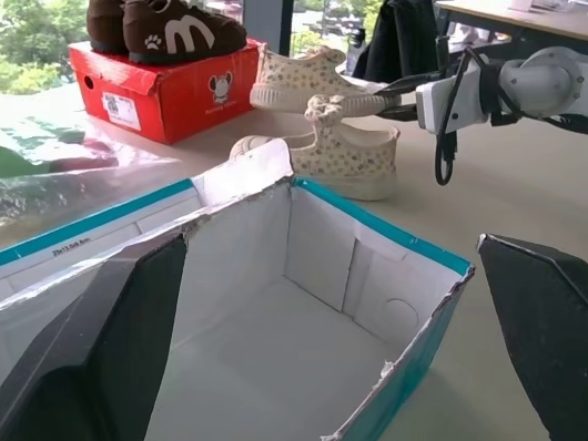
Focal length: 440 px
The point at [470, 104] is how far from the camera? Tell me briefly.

I'd estimate 396 mm.

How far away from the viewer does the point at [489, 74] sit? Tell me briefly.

I'd say 389 mm.

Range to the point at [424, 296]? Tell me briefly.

247 mm, roughly.

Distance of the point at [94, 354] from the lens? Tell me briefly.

That's 61 mm.

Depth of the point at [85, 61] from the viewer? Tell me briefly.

Close to 451 mm.

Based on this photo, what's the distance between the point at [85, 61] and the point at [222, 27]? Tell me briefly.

The distance is about 145 mm.

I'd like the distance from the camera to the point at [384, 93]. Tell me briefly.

422 mm from the camera.

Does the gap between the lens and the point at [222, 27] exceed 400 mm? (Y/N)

Y

